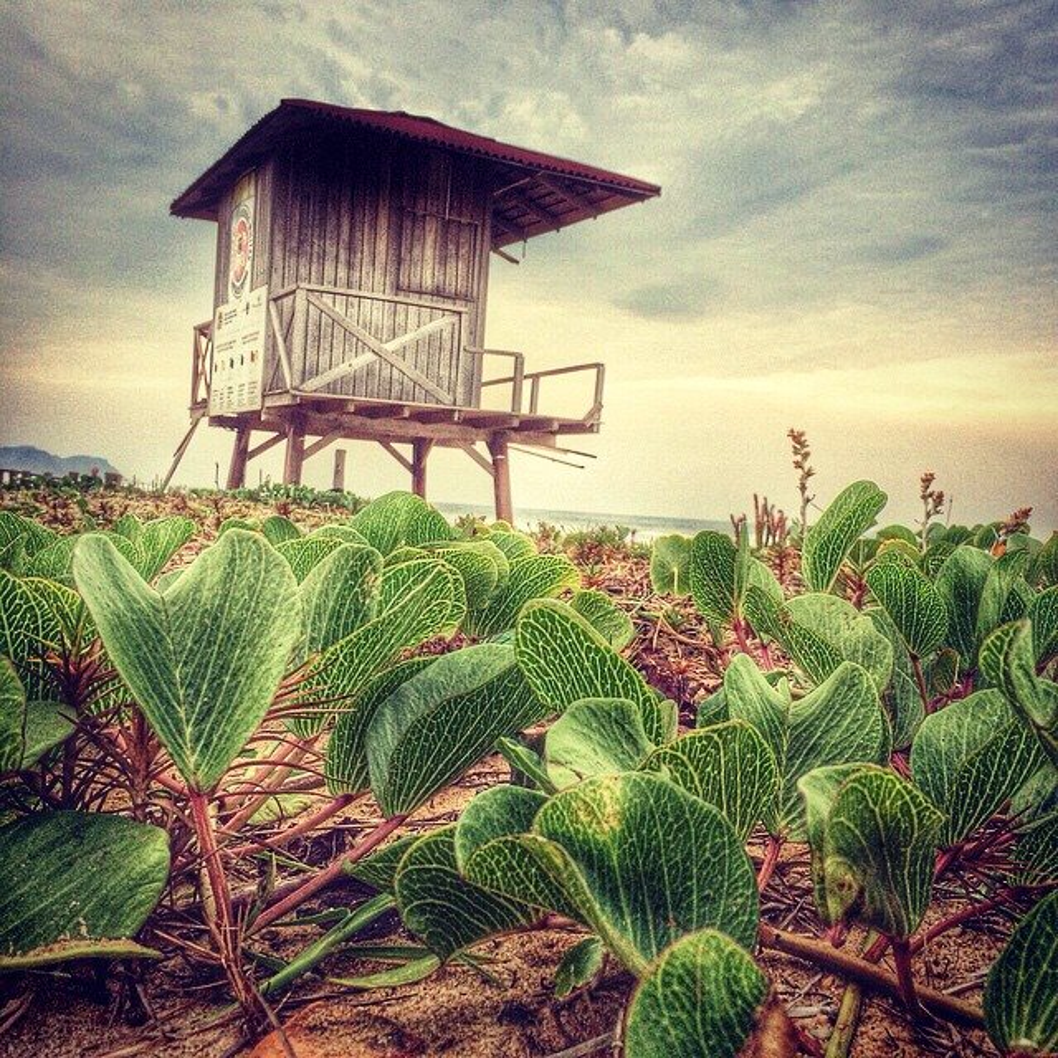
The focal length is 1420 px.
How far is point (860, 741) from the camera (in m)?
0.408
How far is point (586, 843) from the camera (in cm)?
39.2
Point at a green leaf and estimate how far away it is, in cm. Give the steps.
Location: (629, 865)
Endpoints: (476, 848), (754, 885)
Size in the image = √((754 − 476)² + (885 − 848)²) = 280 px
Real size ≈ 7.7 cm
Distance from the camera = focal length × real size ÷ size in the image = 1420 × 7.7 ÷ 280 = 39.0 cm
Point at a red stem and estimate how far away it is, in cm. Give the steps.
Location: (326, 875)
Endpoints: (248, 931), (405, 815)
Size in the image = √((405 − 248)² + (931 − 815)²) = 195 px
Real size ≈ 5.7 cm
Distance from the camera = focal length × real size ÷ size in the image = 1420 × 5.7 ÷ 195 = 41.5 cm
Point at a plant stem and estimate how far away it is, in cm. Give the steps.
Location: (222, 908)
Endpoints: (194, 791), (253, 1019)
Size in the image = √((253 − 194)² + (1019 − 791)²) = 236 px
Real size ≈ 6.8 cm
Distance from the camera = focal length × real size ÷ size in the image = 1420 × 6.8 ÷ 236 = 40.9 cm
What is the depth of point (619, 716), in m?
0.403
